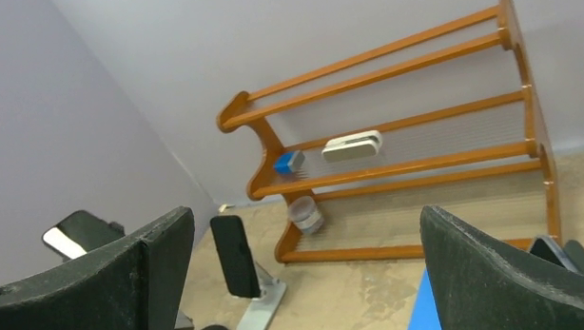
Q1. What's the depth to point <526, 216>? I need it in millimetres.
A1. 607 mm

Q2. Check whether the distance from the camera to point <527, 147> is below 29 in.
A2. yes

